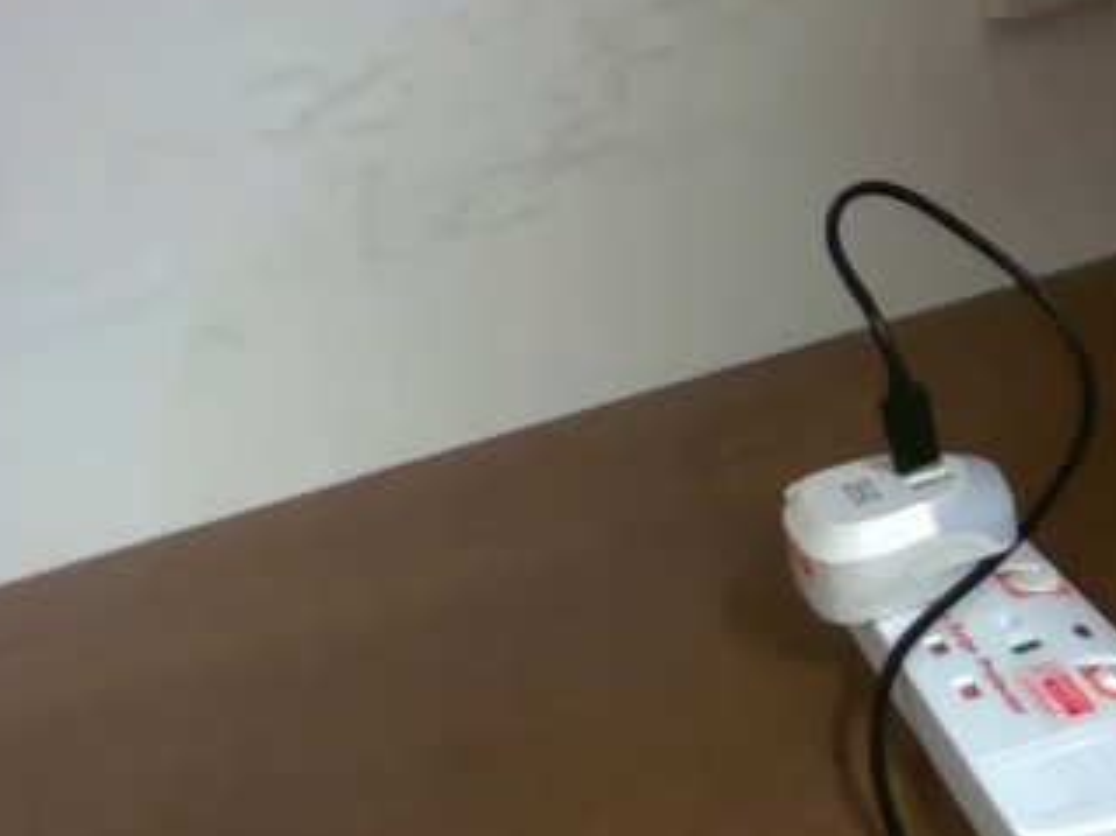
Report the depth value at the white adapter seen at (886, 533).
1. 0.35 metres 2. 0.67 metres 3. 0.19 metres
1
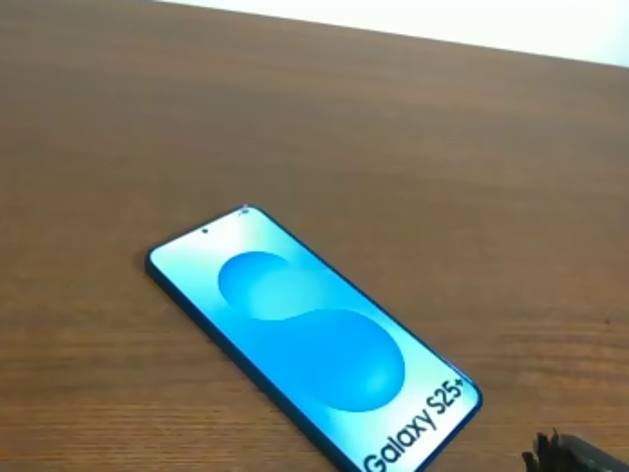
Report the depth value at the phone.
1. 0.13 metres 2. 0.07 metres 3. 0.25 metres
3
